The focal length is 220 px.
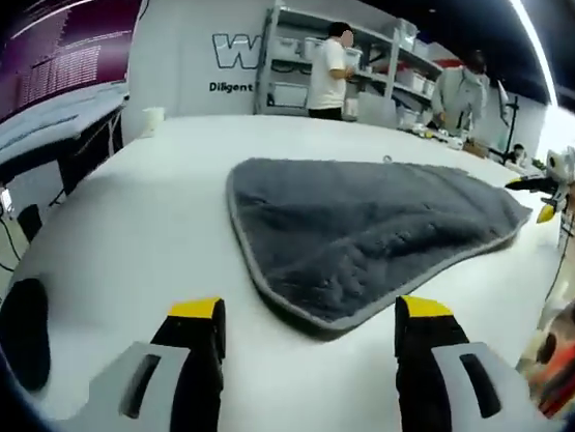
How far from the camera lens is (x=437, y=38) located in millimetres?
2280

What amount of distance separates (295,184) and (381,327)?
0.213m

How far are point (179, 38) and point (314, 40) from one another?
151.9 cm

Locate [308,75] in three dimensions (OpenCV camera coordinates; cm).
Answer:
(23.0, -181.6, 241.3)

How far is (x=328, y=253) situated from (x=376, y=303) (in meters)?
0.055

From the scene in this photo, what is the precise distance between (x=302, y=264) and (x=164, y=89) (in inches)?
104.50

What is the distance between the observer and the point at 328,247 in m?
0.179

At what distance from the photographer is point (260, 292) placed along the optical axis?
148mm

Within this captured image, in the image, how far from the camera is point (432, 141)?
1.190 m

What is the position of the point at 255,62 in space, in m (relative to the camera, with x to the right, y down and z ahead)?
(-0.434, -1.823, 2.156)

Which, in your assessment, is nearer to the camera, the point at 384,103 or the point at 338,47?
the point at 338,47

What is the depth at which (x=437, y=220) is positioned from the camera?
190 millimetres

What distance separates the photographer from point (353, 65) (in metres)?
1.926

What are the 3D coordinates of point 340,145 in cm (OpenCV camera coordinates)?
(14.4, -19.4, 57.1)

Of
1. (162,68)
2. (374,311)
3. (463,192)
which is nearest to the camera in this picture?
(374,311)

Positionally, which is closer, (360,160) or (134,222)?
(134,222)

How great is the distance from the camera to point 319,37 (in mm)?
2099

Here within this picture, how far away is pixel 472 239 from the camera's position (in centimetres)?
19.2

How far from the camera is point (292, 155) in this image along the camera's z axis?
0.435 meters

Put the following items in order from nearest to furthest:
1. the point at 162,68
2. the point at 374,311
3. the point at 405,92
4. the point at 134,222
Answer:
1. the point at 374,311
2. the point at 134,222
3. the point at 162,68
4. the point at 405,92

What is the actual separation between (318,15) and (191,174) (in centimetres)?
235.4

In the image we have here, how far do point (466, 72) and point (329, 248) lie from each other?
7.137 feet
